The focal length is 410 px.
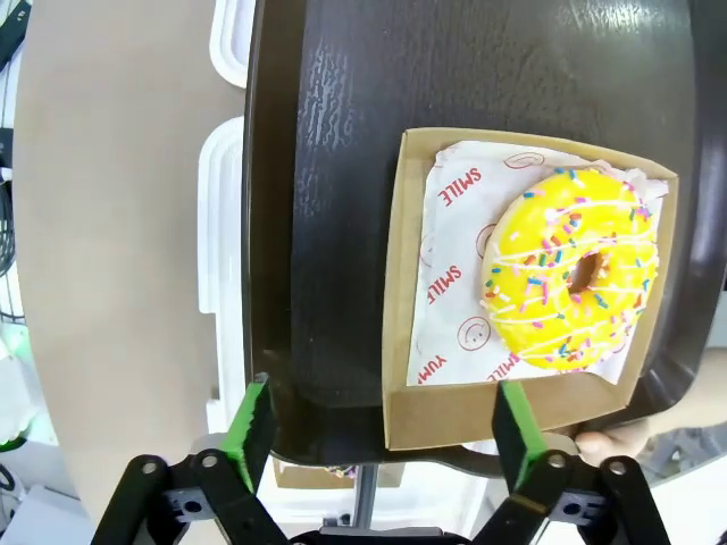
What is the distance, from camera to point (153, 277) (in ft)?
1.23

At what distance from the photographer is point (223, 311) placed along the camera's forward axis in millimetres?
380

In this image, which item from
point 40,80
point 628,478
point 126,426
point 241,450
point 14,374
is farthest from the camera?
point 14,374

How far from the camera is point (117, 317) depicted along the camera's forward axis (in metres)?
0.38

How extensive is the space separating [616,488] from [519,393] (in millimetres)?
51

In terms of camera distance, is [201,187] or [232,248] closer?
[201,187]

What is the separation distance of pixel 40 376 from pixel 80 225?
0.21 metres

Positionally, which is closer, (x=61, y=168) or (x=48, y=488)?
(x=61, y=168)

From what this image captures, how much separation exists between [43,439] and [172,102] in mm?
650

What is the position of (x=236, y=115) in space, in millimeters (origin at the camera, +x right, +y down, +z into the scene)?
(-117, -154, 346)

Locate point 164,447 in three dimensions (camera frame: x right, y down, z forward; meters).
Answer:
(-0.243, 0.200, 0.432)

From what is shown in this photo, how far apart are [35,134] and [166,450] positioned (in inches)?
15.49

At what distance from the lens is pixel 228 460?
10.0cm

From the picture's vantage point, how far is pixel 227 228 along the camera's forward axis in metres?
0.36

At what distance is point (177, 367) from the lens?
0.41m

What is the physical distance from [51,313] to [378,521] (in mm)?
475

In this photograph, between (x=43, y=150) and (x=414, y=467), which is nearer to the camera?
(x=43, y=150)

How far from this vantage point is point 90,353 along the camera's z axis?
0.39m

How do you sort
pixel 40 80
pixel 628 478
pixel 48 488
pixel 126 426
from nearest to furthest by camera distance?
pixel 628 478
pixel 40 80
pixel 126 426
pixel 48 488

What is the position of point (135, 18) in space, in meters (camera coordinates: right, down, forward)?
(-0.225, -0.259, 0.301)

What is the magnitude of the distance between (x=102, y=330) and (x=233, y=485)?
1.273 ft

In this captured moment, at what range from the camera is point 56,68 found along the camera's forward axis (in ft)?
0.98

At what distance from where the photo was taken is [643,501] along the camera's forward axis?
0.236ft
